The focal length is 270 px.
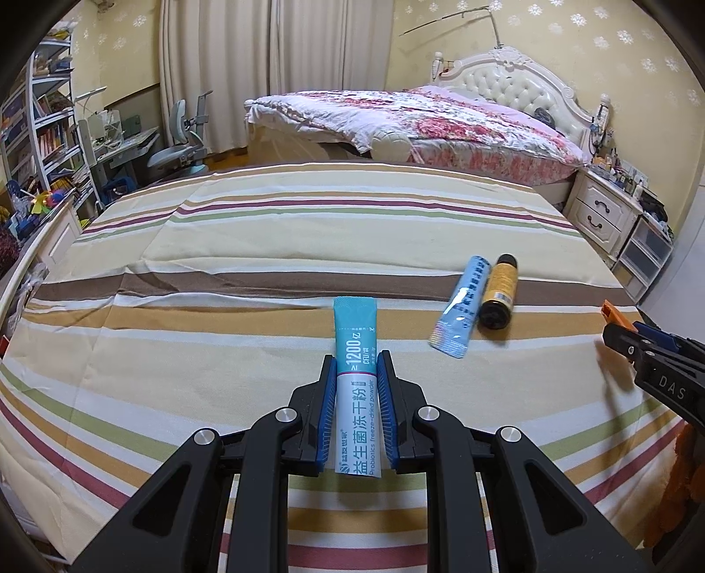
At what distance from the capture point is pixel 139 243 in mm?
227

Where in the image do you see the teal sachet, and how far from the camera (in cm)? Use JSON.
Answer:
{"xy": [355, 392], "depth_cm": 10.8}

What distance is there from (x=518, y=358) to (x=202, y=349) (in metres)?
0.204

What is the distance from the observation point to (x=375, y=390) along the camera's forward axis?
11.1 cm

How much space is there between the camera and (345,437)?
9.8cm

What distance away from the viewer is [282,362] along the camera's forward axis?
0.484ft

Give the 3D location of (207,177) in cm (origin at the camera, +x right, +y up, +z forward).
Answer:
(-23.5, 18.7, 35.0)

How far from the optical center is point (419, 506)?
0.311 feet

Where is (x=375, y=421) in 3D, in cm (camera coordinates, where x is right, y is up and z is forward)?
(0.8, -5.2, 10.4)

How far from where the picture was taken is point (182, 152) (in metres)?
1.501

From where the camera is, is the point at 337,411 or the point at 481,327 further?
the point at 481,327

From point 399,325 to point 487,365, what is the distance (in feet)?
0.203

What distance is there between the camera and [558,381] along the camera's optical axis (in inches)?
5.40

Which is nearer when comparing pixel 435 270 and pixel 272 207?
pixel 435 270

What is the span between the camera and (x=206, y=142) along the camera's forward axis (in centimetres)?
207.4

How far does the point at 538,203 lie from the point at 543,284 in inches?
8.39

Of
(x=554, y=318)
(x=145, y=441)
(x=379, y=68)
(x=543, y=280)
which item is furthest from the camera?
(x=379, y=68)

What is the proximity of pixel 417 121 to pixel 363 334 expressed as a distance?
72.2 centimetres
